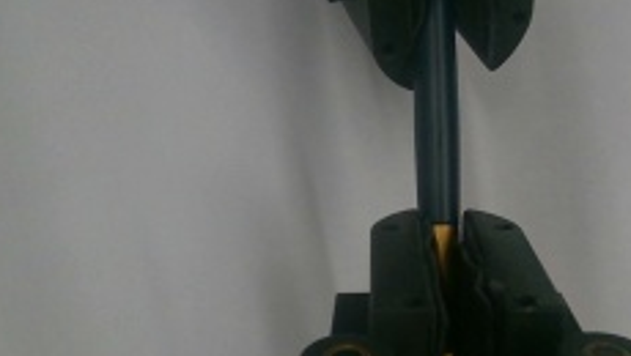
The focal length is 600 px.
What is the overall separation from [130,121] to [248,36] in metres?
0.034

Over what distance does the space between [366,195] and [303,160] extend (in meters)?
0.018

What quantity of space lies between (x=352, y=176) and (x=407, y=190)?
0.014 meters

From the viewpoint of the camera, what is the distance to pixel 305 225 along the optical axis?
14.6cm

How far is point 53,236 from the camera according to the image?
5.66 inches

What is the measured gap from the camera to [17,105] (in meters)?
0.145

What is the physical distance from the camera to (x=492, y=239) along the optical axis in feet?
0.294

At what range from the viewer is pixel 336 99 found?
148 mm

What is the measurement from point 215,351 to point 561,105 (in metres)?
0.107

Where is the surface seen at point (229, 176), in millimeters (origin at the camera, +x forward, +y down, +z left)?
(146, 0, 20)

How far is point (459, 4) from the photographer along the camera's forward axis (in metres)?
0.109

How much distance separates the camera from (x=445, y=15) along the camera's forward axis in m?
0.100

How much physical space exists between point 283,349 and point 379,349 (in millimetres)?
80

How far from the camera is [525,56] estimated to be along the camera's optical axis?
0.151 m

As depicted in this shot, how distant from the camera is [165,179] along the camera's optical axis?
0.476ft

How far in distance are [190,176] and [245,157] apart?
1.3 centimetres

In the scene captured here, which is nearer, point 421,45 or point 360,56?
point 421,45

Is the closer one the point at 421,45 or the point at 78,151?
the point at 421,45

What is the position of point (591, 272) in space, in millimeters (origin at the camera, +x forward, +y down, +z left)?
(148, 25, -73)

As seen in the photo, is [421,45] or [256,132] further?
[256,132]

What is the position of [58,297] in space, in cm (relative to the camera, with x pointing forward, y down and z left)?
(14.3, 2.8, 5.8)
